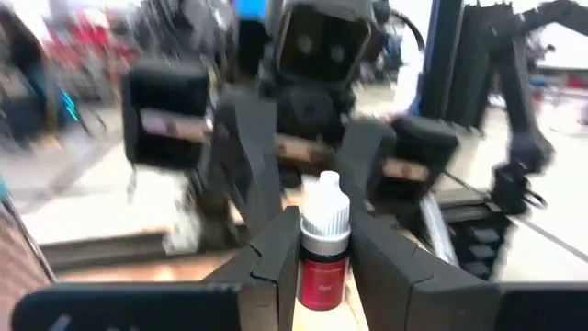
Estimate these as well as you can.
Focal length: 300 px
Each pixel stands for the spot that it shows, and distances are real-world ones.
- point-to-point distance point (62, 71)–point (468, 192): 4.86 m
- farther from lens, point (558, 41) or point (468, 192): point (558, 41)
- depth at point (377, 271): 0.08 m
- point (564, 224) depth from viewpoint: 2.11 m
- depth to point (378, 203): 0.20 m
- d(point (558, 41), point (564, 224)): 2.91 m
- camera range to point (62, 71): 3.84 m
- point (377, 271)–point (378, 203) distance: 0.13 m
